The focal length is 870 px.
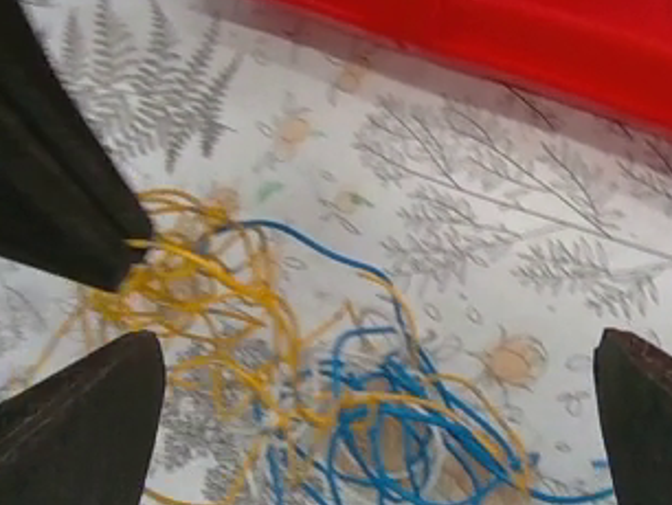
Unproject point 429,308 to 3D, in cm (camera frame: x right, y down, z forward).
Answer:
(3.3, 2.0, 30.4)

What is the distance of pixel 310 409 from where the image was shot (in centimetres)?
31.2

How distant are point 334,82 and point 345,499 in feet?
0.534

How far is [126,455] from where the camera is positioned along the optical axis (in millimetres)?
130

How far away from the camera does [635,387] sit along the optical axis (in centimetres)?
12.6

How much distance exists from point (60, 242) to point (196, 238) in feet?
0.625

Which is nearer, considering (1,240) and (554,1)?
(1,240)

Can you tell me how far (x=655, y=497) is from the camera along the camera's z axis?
0.116 metres

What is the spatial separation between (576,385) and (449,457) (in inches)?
1.91

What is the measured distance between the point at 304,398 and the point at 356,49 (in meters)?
0.142

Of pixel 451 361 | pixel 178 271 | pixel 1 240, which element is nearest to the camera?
pixel 1 240

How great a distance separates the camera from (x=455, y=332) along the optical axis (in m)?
0.297

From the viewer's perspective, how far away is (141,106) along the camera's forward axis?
15.45 inches

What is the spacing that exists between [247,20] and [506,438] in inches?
8.39

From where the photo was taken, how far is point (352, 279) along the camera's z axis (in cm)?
32.0

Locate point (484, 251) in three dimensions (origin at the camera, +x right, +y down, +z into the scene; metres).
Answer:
(0.052, 0.000, 0.301)

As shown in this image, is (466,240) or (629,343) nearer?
(629,343)

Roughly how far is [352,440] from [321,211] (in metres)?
0.088

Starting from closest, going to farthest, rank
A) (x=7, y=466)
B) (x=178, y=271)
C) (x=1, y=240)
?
(x=7, y=466) → (x=1, y=240) → (x=178, y=271)

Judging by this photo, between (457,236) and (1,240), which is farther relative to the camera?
(457,236)

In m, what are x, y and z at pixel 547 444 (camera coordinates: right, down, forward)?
(0.068, 0.061, 0.272)

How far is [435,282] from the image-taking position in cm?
30.6

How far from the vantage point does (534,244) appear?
29.4cm
